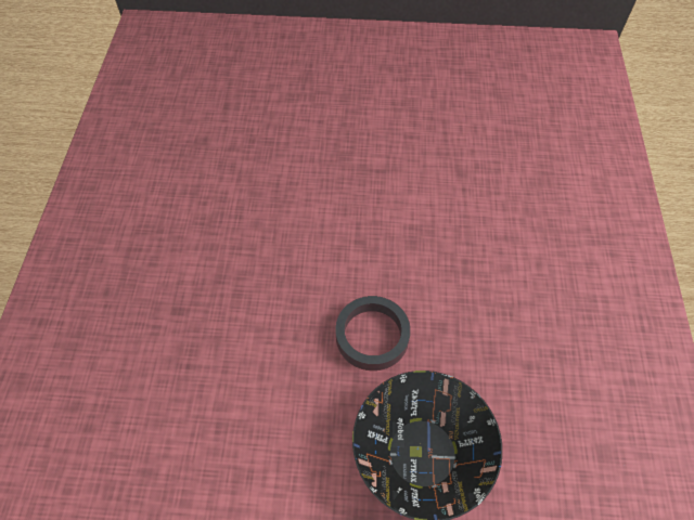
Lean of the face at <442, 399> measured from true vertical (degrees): 41°
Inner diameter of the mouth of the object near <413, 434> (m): 0.17m
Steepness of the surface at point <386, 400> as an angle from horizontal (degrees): 50°
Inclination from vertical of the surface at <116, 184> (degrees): 90°
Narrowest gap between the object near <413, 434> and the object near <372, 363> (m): 0.04m
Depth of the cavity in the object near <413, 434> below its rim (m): 0.05m
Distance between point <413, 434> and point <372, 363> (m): 0.10m
